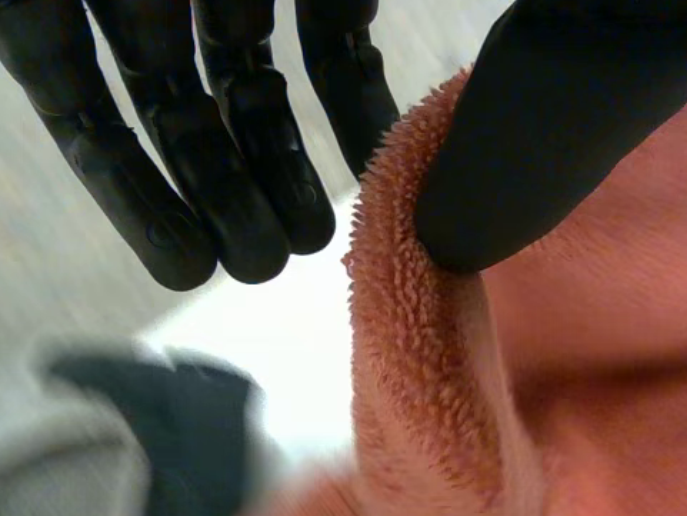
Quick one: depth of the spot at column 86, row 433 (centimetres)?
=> Its depth is about 24.1 cm.
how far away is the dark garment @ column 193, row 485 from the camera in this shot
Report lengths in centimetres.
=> I'd estimate 25.8 cm.
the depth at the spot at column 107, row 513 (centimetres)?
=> 24.1 cm or so.
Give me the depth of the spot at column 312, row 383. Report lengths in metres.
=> 0.380 m from the camera.
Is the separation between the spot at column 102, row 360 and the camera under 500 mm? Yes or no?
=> Yes.
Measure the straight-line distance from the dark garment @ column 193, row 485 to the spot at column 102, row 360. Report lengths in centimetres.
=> roughly 9.9 cm
